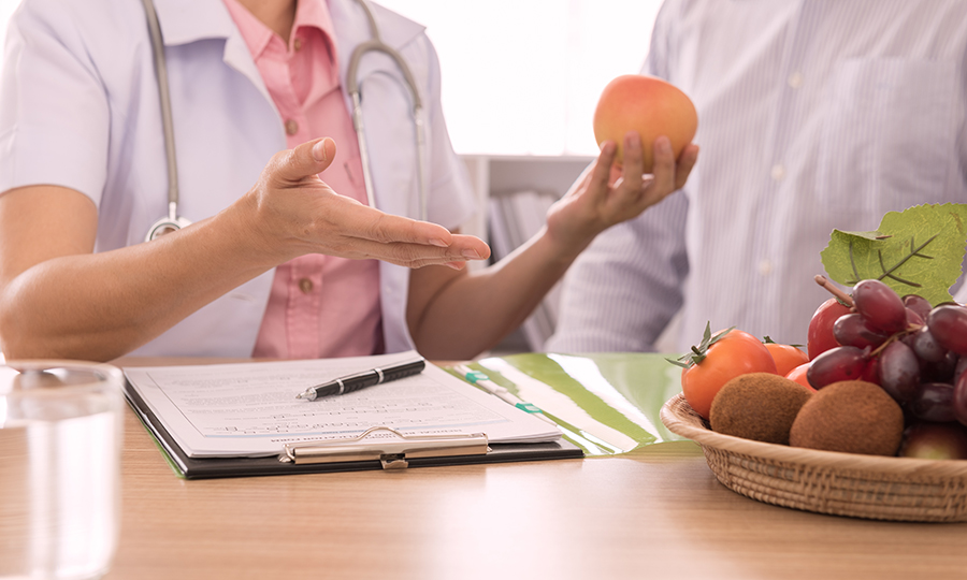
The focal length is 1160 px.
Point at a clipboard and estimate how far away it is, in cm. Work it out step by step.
Position in the image: (347, 453)
Edges: (157, 444), (582, 457)
Apparent span = sqrt((582 - 157)^2 + (457 - 444)^2) = 425 px
Actual span: about 23.6 cm
Distance from the camera = focal length * actual span / apparent span = 1160 * 23.6 / 425 = 64.4 cm
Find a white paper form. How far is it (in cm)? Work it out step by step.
Position in the image: (291, 420)
Edges: (143, 397), (559, 433)
Apparent span = sqrt((559 - 143)^2 + (433 - 397)^2) = 418 px
Actual span: about 26.0 cm
Distance from the camera = focal length * actual span / apparent span = 1160 * 26.0 / 418 = 72.2 cm
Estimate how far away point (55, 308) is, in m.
0.844
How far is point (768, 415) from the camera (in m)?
0.580
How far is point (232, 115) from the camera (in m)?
1.024
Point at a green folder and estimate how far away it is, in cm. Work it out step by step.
Position in the image: (591, 395)
Edges: (445, 367), (681, 438)
Apparent span = sqrt((681 - 445)^2 + (438 - 367)^2) = 246 px
Actual span: about 17.5 cm
Distance from the camera = focal length * actual span / apparent span = 1160 * 17.5 / 246 = 82.5 cm
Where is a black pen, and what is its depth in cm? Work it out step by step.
Position in the image: (363, 380)
Edges: (296, 397), (426, 364)
Apparent span = sqrt((426 - 296)^2 + (397 - 364)^2) = 134 px
Actual span: about 9.0 cm
Distance from the camera = focal length * actual span / apparent span = 1160 * 9.0 / 134 = 77.9 cm
